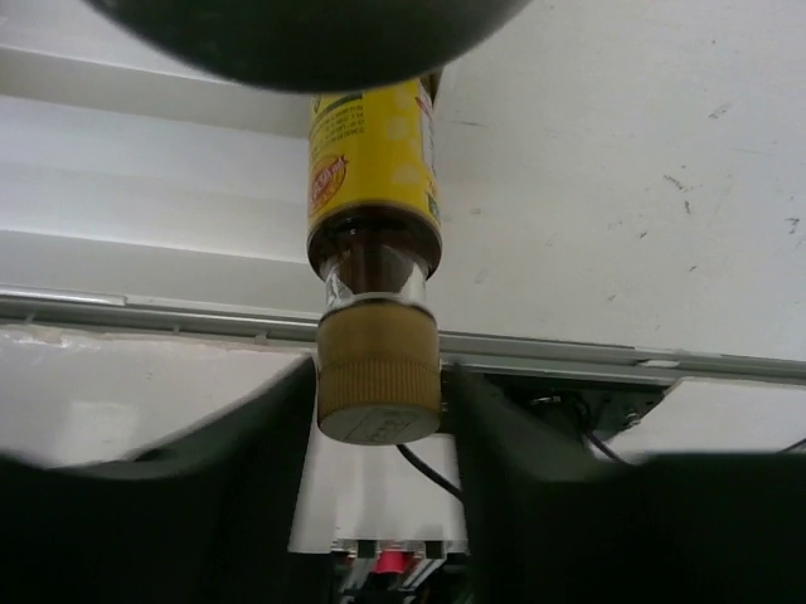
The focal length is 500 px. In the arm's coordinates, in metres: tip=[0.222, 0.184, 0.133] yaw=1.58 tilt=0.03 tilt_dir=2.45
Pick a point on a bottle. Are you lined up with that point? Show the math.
Bottle: pixel (373, 210)
Where the gripper would land: (382, 364)
Gap right in the image ≈ -0.003 m
Gap up in the image ≈ 0.038 m
Image right, in the arm's axes = (cos(yaw), sin(yaw)) = (cos(1.58), sin(1.58)) = (-0.009, 1.000)
Image up, in the arm's axes = (-sin(yaw), cos(yaw)) = (-1.000, -0.009)
Move = gap right × image right + gap up × image up = -0.003 × (-0.009, 1.000) + 0.038 × (-1.000, -0.009) = (-0.038, -0.003) m
Goal = tip + move = (0.222, 0.184) + (-0.038, -0.003) = (0.184, 0.181) m
Length of the move = √((-0.038)² + (-0.003)²) = 0.038 m
Lined up (within 0.02 m)? 0.038 ≥ 0.02, so no
